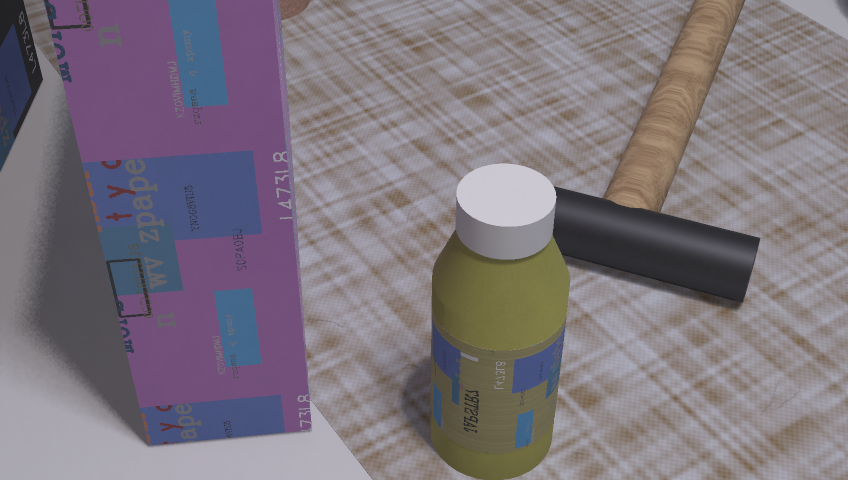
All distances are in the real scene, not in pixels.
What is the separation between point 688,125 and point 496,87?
0.340 feet

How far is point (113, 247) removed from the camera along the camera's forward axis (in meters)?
0.362

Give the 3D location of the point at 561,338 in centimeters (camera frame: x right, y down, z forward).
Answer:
(4.5, 3.2, 38.5)

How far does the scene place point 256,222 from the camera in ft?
1.191

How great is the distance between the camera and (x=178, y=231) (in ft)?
1.186

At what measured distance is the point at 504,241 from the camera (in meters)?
0.351

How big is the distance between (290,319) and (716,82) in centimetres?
30.1

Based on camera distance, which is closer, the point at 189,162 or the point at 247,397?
the point at 189,162

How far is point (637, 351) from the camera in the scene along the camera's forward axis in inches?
18.15

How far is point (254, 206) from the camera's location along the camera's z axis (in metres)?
0.359

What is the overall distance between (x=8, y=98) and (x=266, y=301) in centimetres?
23.5

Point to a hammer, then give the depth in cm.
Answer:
(650, 174), 50.4 cm

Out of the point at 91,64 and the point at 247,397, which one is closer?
the point at 91,64

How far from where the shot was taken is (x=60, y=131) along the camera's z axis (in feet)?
1.862

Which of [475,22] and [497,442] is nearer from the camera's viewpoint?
[497,442]

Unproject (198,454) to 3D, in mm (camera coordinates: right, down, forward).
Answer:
(-80, 76, 423)

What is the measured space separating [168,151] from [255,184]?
28 mm

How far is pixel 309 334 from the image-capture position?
0.467 metres
